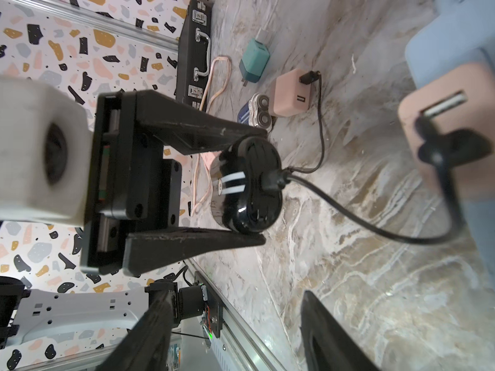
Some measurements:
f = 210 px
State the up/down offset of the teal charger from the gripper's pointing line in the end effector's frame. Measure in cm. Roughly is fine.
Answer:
up: 10
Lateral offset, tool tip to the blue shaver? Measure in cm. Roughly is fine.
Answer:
right: 3
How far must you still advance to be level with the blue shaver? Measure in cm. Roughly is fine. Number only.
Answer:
23
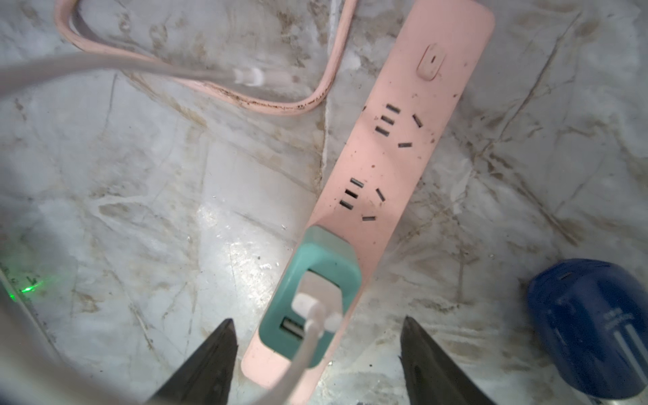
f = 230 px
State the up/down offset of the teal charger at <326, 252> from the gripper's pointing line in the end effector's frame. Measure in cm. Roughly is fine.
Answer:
up: 3
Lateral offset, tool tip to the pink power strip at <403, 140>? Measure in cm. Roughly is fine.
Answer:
right: 4
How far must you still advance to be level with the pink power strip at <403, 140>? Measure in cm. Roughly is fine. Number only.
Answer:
6
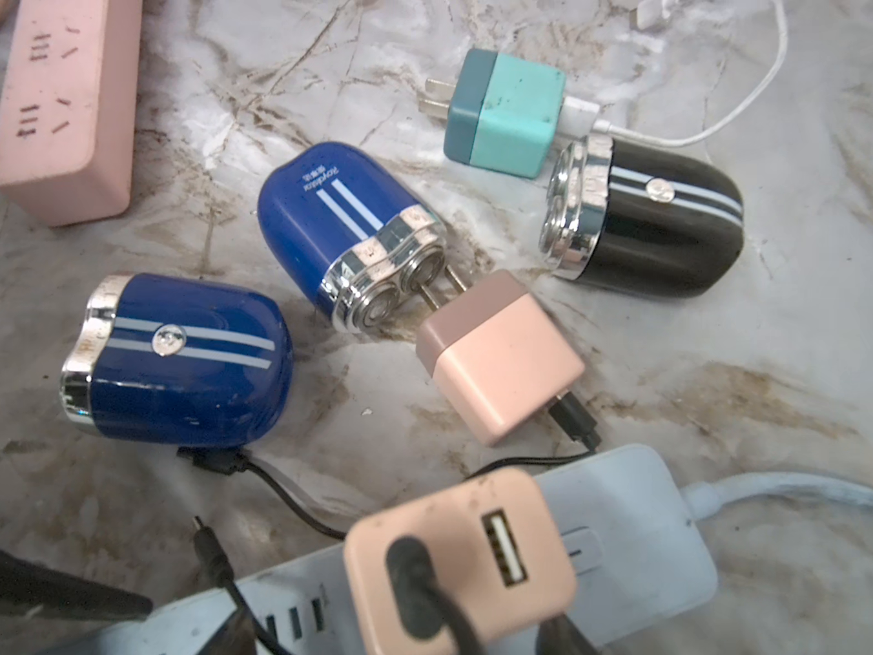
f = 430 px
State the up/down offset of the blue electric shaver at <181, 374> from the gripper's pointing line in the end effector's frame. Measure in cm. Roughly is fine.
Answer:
up: 3
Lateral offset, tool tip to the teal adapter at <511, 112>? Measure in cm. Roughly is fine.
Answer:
right: 5
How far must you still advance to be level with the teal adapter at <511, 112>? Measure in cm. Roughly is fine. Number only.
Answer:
15
